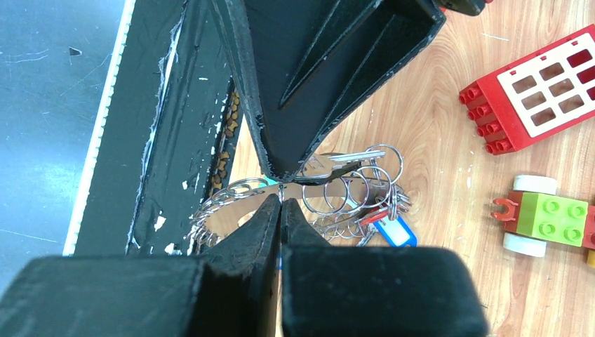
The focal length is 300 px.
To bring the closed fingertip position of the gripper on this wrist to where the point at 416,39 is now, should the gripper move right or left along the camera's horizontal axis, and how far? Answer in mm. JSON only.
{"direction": "right", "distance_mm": 42}

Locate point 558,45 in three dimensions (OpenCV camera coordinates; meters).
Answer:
(0.204, -0.093, 0.230)

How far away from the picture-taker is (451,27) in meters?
0.271

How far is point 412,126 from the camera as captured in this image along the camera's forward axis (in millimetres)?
270

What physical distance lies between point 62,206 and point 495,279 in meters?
0.413

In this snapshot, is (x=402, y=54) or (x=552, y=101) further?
(x=552, y=101)

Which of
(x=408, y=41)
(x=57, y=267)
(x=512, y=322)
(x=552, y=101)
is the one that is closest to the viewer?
(x=57, y=267)

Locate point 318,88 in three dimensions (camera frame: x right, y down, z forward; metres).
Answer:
(0.008, -0.027, 0.103)

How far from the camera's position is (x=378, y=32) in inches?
3.86

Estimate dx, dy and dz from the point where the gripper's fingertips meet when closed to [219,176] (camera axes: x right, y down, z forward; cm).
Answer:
(-7.0, -0.8, 15.5)

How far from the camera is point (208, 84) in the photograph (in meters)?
0.294

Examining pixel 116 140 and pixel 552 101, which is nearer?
pixel 552 101

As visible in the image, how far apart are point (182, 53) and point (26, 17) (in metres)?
0.182

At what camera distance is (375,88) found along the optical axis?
0.100 m

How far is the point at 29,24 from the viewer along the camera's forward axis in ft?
1.041

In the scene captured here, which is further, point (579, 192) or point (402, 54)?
point (579, 192)

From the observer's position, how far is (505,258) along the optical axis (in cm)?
25.5

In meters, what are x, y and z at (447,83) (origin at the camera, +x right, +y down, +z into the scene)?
(0.137, -0.074, 0.269)

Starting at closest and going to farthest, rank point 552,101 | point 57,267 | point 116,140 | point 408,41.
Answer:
point 57,267, point 408,41, point 552,101, point 116,140

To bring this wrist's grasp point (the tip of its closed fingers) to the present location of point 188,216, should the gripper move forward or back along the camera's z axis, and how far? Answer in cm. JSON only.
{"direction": "forward", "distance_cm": 13.9}

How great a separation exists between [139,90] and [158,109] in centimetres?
2.8

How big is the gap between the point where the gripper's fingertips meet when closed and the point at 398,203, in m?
0.140

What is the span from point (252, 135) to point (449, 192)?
0.219 metres

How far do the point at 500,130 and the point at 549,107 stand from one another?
3.7 centimetres

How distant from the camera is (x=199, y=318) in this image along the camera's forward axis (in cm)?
3.9

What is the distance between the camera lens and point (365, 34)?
97mm

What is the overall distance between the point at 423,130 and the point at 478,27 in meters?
0.106
